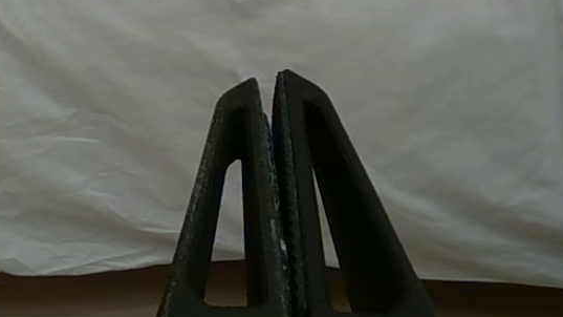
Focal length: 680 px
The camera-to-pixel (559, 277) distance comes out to 73.8 cm.
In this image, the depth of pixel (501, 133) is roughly 64.5 cm.
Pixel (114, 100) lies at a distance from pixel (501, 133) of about 35.6 cm.
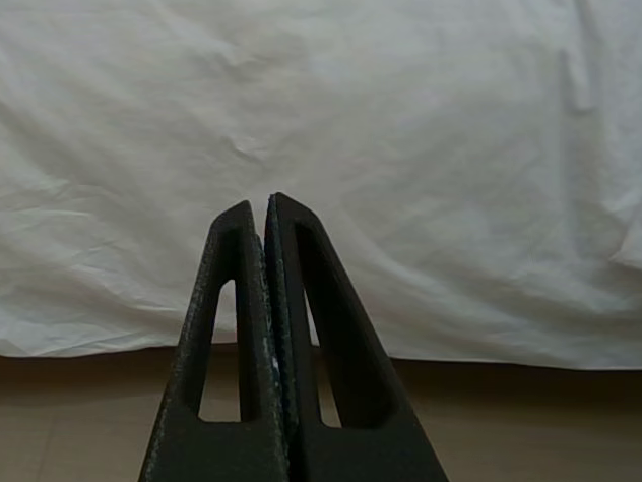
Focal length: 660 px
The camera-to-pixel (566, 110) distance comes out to 59.8 cm.
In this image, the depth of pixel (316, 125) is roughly 57.7 cm.
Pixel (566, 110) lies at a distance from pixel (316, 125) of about 20.8 cm.
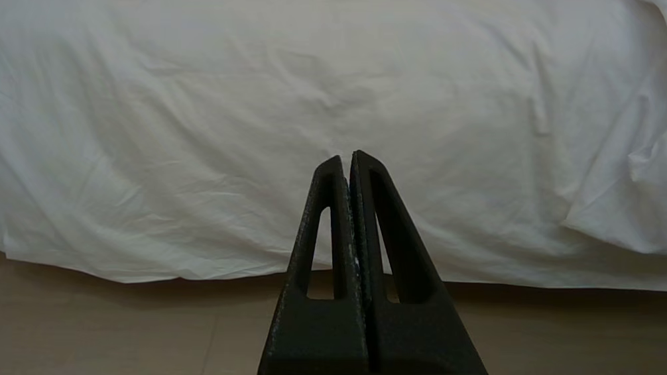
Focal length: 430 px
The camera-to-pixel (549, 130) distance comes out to 60.2 cm.
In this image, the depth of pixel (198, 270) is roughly 72.2 cm.
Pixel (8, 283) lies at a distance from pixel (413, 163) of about 93.9 cm.
